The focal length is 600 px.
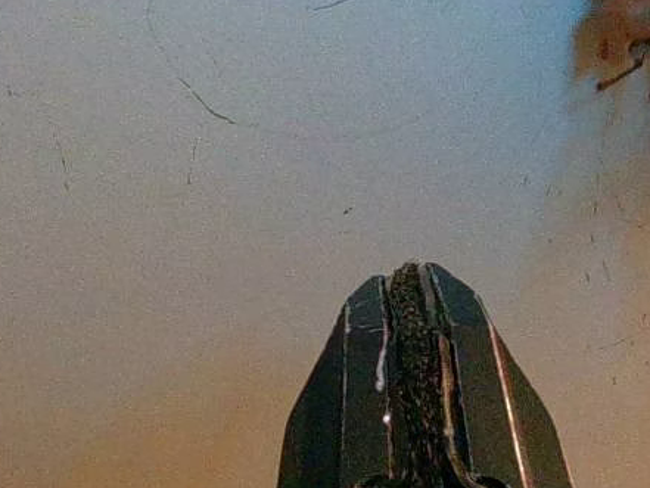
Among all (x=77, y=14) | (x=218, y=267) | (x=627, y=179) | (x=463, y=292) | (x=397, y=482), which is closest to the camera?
(x=397, y=482)

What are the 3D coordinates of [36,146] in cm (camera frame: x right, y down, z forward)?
(-6.8, -2.3, 14.2)

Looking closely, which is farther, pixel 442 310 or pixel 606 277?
pixel 606 277

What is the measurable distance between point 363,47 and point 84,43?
0.068 meters

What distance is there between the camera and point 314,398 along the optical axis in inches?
3.12

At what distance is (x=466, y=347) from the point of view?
7.8 cm

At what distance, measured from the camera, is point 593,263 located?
0.732 ft

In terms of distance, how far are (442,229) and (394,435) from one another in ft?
0.415

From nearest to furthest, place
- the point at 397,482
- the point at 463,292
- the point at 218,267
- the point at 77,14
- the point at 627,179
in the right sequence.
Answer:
the point at 397,482, the point at 463,292, the point at 77,14, the point at 218,267, the point at 627,179

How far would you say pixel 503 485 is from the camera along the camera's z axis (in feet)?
0.214

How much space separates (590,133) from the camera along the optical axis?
0.193 m

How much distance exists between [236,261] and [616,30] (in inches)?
5.30

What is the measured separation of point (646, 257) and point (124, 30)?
0.203 m

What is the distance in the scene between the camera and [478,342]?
0.258ft

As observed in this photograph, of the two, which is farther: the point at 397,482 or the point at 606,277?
the point at 606,277

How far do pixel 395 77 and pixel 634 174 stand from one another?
0.339 ft

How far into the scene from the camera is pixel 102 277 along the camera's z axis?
161 millimetres

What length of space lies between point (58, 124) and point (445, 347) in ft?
0.358

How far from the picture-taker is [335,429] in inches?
2.87

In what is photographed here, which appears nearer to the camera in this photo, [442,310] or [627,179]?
[442,310]

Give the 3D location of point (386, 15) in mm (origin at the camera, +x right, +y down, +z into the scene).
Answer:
(16, -59, 153)

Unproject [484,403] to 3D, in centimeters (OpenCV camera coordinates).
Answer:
(1.9, 1.9, 7.1)

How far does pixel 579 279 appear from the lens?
22.4 centimetres
